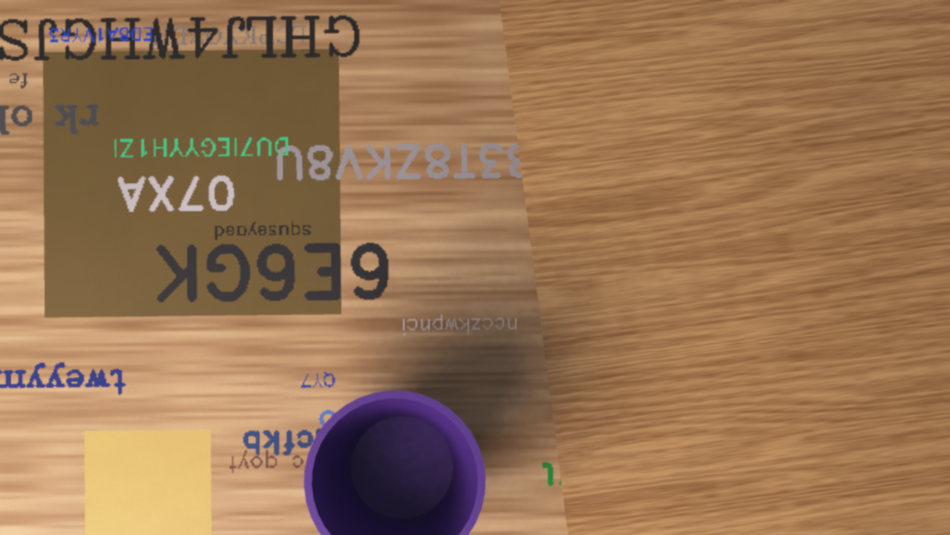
The camera depth at the point at x=565, y=461 is 0.857 m.
The photo places the point at x=424, y=403 at a depth of 0.780 m.
The camera sees the point at x=304, y=275 at a depth of 0.860 m.
Along the camera's viewing axis, the cup located at x=394, y=469 is 0.854 m out.
In camera coordinates, the point at x=367, y=492 has a depth of 0.854 m.
